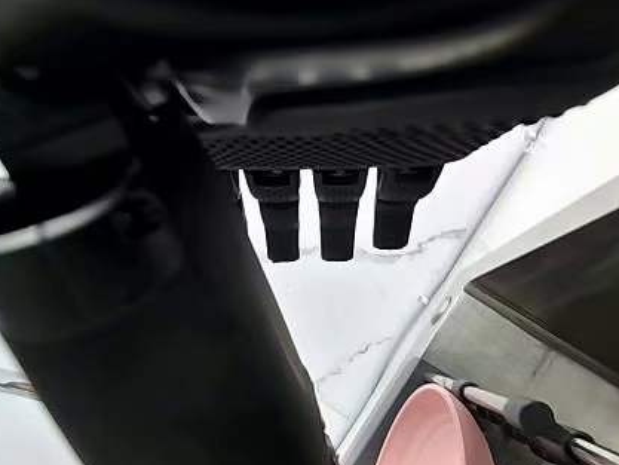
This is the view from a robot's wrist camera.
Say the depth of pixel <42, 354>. ~5.3 cm
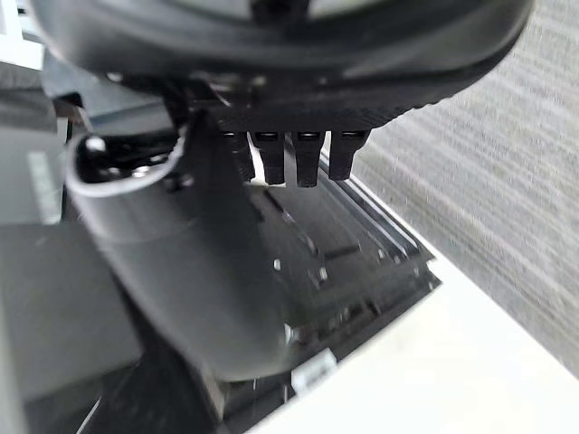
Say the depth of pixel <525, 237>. ~52.5 cm
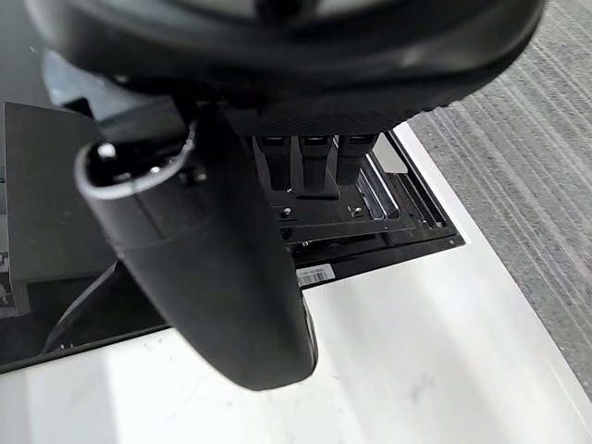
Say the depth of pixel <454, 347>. ~30.8 cm
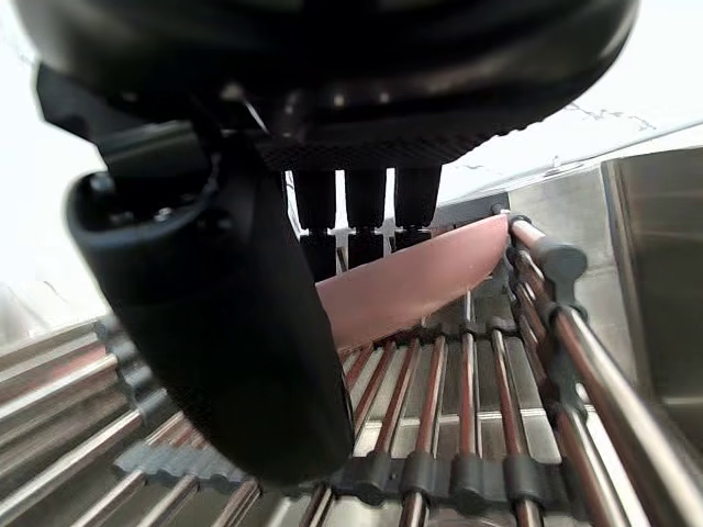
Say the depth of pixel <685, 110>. ~31.4 cm
